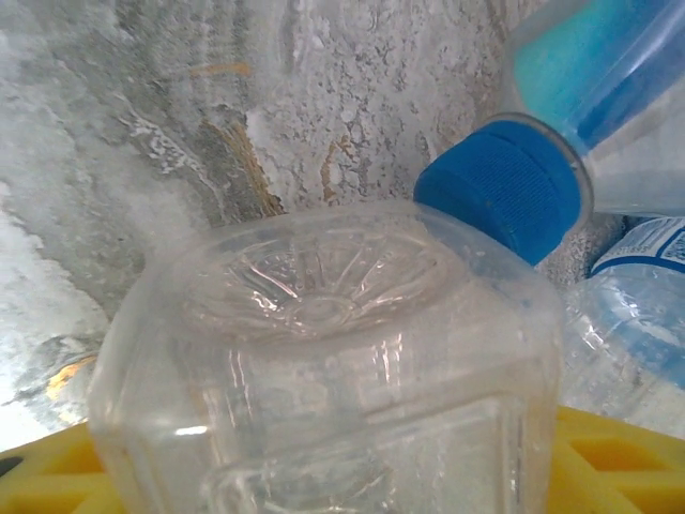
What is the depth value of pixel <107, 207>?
It's 8.7 cm away.

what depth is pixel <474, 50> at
It's 11.2 cm away.

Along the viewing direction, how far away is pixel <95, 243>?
Approximately 8.7 cm.

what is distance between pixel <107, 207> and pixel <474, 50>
Looks like 9.9 cm.

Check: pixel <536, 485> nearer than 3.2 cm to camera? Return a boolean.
False

